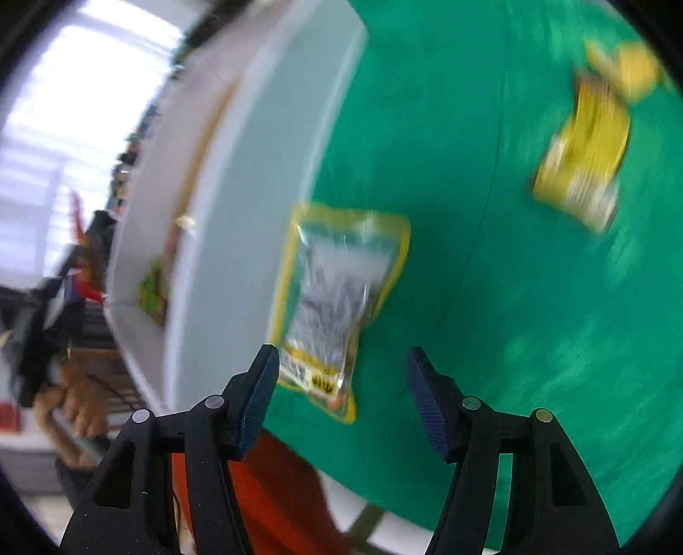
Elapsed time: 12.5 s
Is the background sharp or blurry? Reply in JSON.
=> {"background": "blurry"}
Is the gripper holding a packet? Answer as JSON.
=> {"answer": "no"}
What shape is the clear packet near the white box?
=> It is roughly rectangular and flat.
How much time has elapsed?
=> 12.5 s
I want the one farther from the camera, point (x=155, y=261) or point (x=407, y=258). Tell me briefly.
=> Probably point (x=155, y=261).
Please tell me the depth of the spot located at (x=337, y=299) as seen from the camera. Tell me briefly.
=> The depth is 0.194 m.
